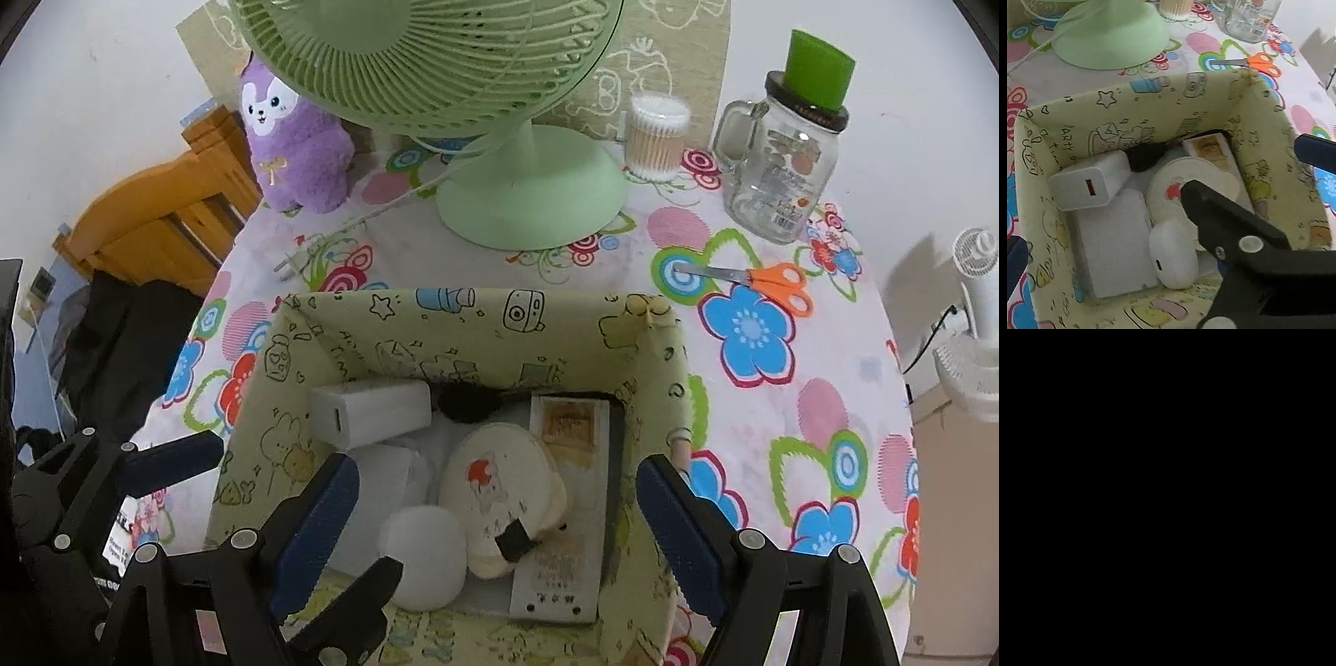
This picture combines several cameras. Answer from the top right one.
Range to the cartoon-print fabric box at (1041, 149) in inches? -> 5.9
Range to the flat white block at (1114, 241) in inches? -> 6.6
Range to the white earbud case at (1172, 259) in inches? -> 6.0
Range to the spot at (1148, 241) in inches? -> 6.7
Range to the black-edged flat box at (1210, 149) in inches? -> 8.9
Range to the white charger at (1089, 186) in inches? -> 6.0
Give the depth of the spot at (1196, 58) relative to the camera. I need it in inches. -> 12.4
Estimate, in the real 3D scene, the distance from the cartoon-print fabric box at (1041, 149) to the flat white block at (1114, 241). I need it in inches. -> 3.5
